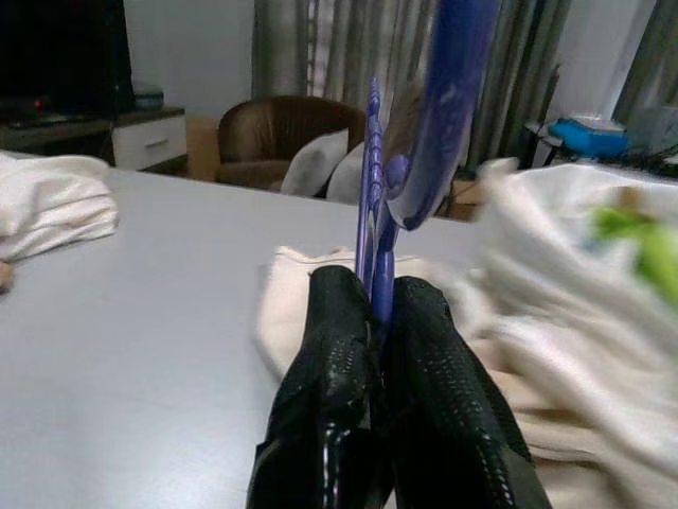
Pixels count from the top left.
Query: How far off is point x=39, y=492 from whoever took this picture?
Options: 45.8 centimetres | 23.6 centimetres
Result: 23.6 centimetres
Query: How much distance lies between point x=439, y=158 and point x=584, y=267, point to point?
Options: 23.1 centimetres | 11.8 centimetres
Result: 23.1 centimetres
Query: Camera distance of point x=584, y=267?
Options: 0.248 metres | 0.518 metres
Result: 0.248 metres
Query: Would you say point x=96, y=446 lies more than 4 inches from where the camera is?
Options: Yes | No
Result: Yes
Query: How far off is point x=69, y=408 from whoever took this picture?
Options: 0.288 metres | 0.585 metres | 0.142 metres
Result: 0.288 metres
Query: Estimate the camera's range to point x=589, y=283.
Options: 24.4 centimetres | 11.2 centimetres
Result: 24.4 centimetres
